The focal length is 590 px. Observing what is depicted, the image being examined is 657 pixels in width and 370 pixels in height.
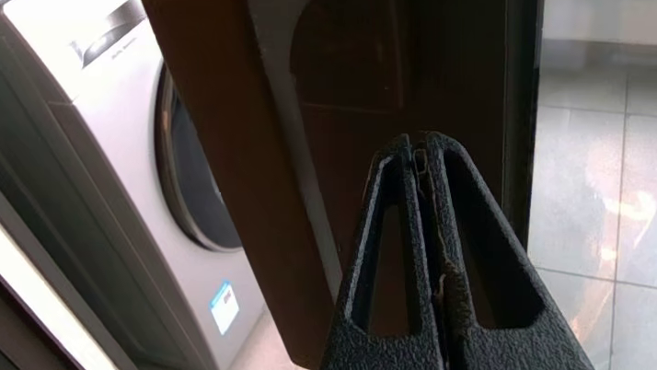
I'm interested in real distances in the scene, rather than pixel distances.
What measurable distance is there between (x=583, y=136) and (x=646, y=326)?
588mm

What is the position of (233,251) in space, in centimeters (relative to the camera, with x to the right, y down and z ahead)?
(-17.8, 12.5, 112.5)

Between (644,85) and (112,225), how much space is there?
58.21 inches

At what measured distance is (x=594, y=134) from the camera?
1.545 metres

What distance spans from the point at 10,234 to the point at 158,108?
0.271 metres

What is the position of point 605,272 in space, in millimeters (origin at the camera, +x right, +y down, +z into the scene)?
(602, 192, 1245)

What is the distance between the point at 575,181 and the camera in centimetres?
144.6

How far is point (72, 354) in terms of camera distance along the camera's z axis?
0.819m

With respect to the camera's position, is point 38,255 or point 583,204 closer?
point 38,255

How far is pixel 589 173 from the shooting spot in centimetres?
145.5

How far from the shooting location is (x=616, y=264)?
1.254 meters

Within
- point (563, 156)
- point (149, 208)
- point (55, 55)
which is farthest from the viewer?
point (563, 156)

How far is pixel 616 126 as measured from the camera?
155.0 cm

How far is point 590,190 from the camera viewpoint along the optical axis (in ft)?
4.644

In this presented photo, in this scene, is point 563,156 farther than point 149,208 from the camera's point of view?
Yes

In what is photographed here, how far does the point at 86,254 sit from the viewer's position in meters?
1.032
